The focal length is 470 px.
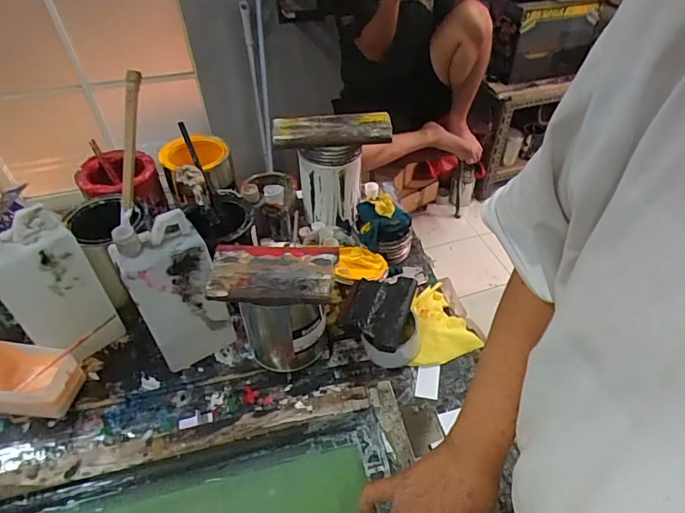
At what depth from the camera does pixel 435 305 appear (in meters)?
0.72

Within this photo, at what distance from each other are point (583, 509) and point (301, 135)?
2.150 feet

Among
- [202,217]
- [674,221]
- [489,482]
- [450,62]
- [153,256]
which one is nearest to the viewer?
[674,221]

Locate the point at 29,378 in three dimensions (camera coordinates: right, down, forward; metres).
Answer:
(-0.390, 0.153, 0.625)

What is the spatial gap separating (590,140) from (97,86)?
7.915 feet

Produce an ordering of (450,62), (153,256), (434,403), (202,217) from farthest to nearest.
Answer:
(450,62)
(202,217)
(434,403)
(153,256)

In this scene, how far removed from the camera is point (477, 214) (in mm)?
2275

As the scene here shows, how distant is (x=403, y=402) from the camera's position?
62.8 cm

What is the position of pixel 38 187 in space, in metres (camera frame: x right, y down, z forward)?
(-1.513, -0.348, 2.489)

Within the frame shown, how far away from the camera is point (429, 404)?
62.2cm

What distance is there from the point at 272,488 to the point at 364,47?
1566 millimetres

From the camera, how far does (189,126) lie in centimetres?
258.3

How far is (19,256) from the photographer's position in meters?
0.56

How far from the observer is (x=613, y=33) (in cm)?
23.5

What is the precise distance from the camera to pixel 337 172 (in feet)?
2.66

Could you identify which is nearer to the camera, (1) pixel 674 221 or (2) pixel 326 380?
(1) pixel 674 221

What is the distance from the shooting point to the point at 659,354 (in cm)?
20.2

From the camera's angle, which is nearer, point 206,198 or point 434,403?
point 434,403

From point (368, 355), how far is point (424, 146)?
1.29 metres

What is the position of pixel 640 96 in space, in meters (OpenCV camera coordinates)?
(0.147, -0.079, 0.219)

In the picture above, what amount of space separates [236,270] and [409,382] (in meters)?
0.28

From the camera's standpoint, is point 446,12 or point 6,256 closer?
point 6,256

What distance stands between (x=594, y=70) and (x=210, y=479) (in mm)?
568
